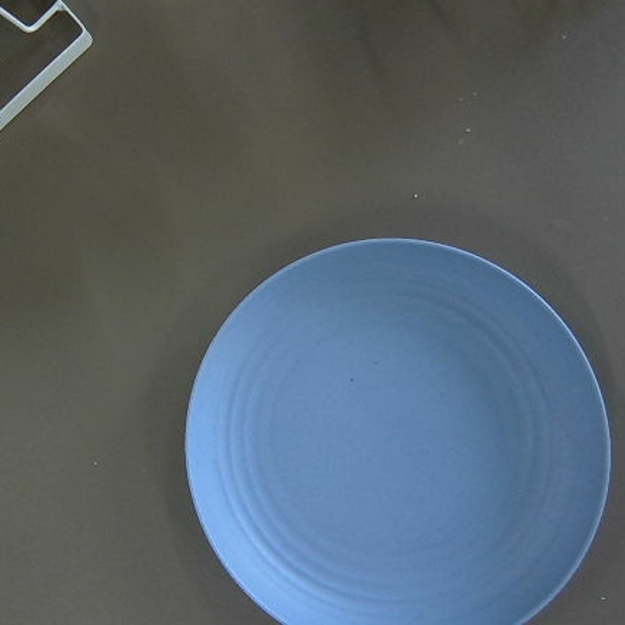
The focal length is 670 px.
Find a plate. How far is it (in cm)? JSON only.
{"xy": [401, 449], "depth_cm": 38.3}
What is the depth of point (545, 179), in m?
0.39
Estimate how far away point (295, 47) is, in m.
0.40
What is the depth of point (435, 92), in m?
0.39
